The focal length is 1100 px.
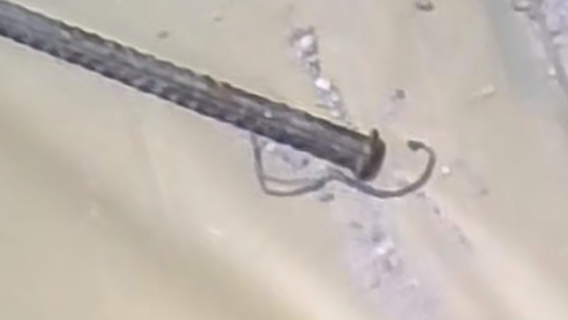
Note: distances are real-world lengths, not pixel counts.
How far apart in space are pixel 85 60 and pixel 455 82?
0.18 meters

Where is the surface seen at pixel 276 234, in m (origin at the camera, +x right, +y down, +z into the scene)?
(-0.003, 0.034, 0.497)

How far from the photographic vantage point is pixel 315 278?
486mm

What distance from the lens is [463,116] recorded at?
0.53 m

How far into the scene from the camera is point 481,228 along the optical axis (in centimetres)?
49.9

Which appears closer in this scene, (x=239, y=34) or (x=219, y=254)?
(x=219, y=254)

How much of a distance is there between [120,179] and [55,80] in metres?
0.07

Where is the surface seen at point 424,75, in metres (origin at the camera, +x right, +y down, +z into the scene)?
(0.067, -0.041, 0.539)

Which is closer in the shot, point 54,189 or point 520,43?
point 54,189

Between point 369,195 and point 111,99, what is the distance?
5.16 inches

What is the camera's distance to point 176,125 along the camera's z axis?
52.1 cm

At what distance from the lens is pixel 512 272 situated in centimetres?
48.7

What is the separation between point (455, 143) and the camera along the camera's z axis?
0.52 m

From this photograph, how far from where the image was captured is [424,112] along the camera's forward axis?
20.82 inches

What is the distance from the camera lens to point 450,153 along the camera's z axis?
1.696 feet

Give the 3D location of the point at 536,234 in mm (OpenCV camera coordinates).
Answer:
(110, 33, 494)

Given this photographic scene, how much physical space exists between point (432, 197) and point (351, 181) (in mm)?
37

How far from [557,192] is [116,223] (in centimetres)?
19.8

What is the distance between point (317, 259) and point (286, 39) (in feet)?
0.38

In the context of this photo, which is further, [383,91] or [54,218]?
[383,91]

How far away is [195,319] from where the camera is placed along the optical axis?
46.6cm
